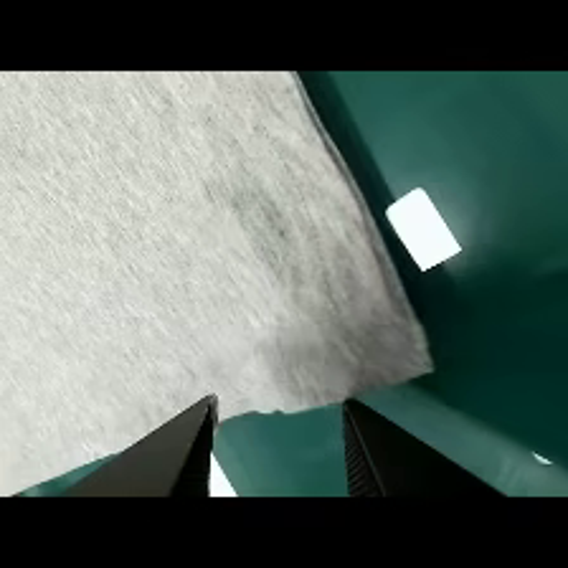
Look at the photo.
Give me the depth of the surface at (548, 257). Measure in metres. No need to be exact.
0.13 metres.
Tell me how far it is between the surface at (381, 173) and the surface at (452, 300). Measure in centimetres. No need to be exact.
4 centimetres.
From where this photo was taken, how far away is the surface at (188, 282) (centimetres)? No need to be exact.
20 centimetres.
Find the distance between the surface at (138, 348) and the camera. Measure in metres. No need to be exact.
0.23 metres.
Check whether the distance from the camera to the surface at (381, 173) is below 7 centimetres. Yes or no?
No.
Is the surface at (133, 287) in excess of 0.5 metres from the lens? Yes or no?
No.
